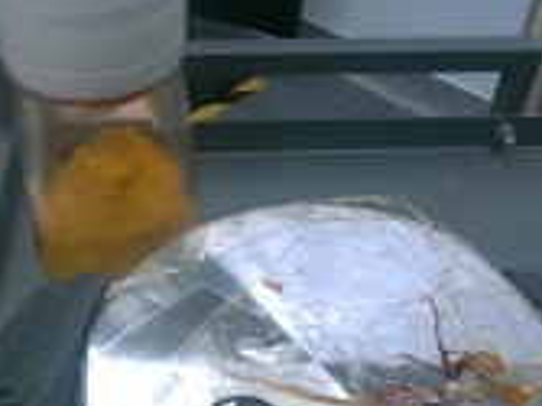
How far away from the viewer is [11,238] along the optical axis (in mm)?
308

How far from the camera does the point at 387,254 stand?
0.086m

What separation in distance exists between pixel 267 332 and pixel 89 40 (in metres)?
0.136

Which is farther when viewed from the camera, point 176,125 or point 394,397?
point 176,125

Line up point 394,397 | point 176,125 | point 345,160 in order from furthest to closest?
point 345,160 → point 176,125 → point 394,397

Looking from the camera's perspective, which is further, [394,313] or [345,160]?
[345,160]

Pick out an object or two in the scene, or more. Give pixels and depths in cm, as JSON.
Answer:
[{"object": "foil-topped jar", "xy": [329, 404], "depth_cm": 7.0}]

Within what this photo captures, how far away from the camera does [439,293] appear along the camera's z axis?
0.082 m

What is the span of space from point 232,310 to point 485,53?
1.007 feet

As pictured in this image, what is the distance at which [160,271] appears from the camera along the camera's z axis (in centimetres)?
8.6

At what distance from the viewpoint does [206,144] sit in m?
0.358

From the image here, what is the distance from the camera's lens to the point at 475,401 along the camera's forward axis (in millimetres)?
73

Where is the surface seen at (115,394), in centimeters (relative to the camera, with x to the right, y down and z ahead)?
(-1.7, 2.0, 7.3)

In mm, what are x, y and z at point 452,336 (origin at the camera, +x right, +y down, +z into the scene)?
(20, 15, 78)

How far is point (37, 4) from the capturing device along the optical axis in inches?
7.29

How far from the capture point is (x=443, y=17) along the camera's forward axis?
5.674 feet

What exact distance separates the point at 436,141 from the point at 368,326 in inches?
11.92

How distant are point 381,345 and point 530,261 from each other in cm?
25.8
